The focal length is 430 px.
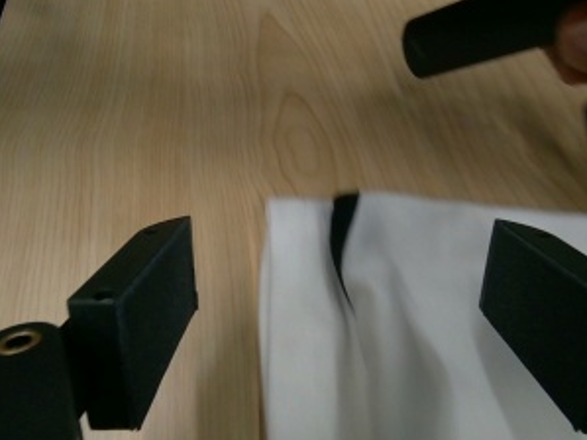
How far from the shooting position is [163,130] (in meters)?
0.166

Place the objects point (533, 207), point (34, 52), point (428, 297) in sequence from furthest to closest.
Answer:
point (34, 52), point (533, 207), point (428, 297)

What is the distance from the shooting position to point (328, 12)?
0.217m

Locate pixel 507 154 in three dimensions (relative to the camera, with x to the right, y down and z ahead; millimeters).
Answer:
(90, -28, 176)

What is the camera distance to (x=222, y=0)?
215mm

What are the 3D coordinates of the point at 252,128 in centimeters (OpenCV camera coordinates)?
(-1.6, -3.7, 17.1)

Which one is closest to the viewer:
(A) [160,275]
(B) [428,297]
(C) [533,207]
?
(A) [160,275]

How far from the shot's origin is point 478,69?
204 mm

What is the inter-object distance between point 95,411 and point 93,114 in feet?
0.434

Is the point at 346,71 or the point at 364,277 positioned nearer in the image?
the point at 364,277

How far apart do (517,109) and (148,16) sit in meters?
0.178

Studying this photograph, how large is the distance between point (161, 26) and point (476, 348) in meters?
0.189

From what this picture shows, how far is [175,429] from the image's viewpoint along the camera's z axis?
11.2 cm

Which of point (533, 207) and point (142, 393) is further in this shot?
point (533, 207)

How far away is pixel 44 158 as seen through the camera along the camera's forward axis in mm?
155

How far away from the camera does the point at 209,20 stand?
0.205m

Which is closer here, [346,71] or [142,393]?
[142,393]

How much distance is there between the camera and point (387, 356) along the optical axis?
0.126 m

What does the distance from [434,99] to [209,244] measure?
0.121 meters

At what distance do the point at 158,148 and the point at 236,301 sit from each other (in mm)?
69

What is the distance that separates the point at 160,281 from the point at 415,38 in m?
0.129

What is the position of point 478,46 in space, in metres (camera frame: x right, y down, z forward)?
(0.063, -0.059, 0.143)

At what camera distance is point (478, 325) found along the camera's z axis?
13.2 centimetres
